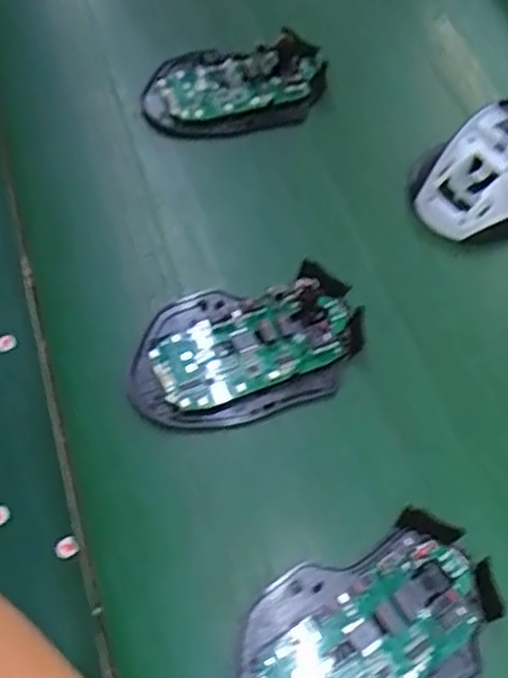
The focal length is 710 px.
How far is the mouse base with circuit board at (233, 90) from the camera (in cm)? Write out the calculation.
Edges: (142, 114), (327, 64)
Physical span ≈ 11.9 cm
Span in the image = √((327 - 142)² + (114 - 64)²) = 192 px
Distance from the camera = focal length · physical span / span in the image = 710 · 11.9 / 192 = 44.0 cm
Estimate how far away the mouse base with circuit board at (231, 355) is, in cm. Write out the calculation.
Edges: (127, 388), (363, 315)
Physical span ≈ 12.2 cm
Span in the image = √((363 - 127)² + (388 - 315)²) = 247 px
Distance from the camera = focal length · physical span / span in the image = 710 · 12.2 / 247 = 35.1 cm
